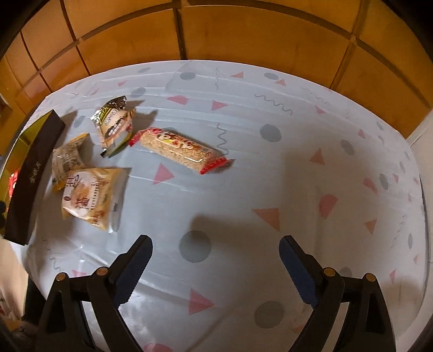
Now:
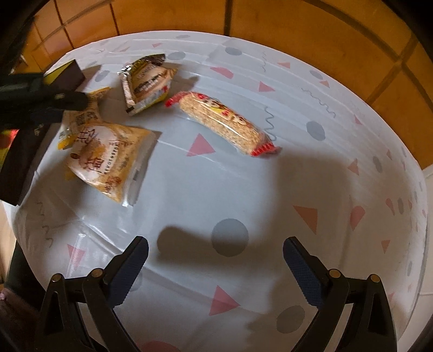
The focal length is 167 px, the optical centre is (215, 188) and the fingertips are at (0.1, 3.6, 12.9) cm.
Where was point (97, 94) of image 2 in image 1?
[76, 142]
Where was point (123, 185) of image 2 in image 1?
[107, 217]
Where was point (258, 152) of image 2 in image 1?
[206, 170]
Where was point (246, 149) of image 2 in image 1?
[197, 169]
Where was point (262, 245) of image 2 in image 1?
[225, 249]
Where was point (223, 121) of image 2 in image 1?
[174, 149]
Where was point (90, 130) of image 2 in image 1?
[75, 176]
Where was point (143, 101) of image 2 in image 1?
[112, 143]
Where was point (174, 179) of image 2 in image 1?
[144, 205]
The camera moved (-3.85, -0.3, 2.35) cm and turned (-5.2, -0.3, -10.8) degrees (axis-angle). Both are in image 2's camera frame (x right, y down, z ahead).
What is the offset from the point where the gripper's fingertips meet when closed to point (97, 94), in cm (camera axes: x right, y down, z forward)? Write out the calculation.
Match in image 1: (76, 142)
Lens distortion: too large to triangulate
Depth ≈ 14.4 cm
Right of the camera ≈ -14.8 cm
Down from the camera ≈ -11.8 cm
From the fingertips = (right, down, depth) − fingertips = (-14.8, -11.8, 14.4) − (0.1, 3.6, 12.9) = (-14.9, -15.4, 1.5) cm
Between the fingers? no
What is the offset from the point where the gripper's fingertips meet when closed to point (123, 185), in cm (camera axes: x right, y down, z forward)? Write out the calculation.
Match in image 1: (107, 217)
Lens distortion: too large to triangulate
Depth ≈ 12.4 cm
Right of the camera ≈ -7.6 cm
Down from the camera ≈ -0.2 cm
From the fingertips = (right, down, depth) − fingertips = (-7.6, -0.2, 12.4) − (0.1, 3.6, 12.9) = (-7.7, -3.8, -0.5) cm
Between the fingers? no
